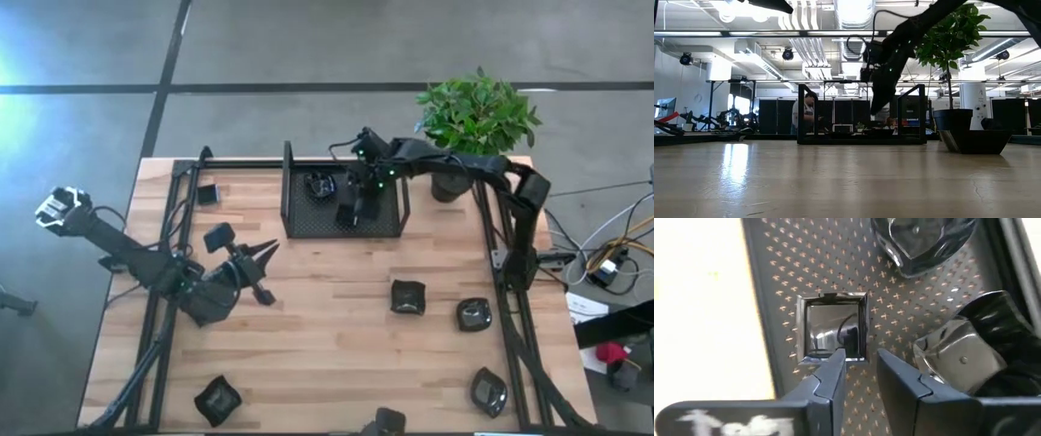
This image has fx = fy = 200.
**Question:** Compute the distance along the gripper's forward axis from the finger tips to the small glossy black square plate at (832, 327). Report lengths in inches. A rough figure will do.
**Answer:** 3 inches.

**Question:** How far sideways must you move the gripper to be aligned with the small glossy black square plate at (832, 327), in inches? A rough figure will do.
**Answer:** 1 inch to the left.

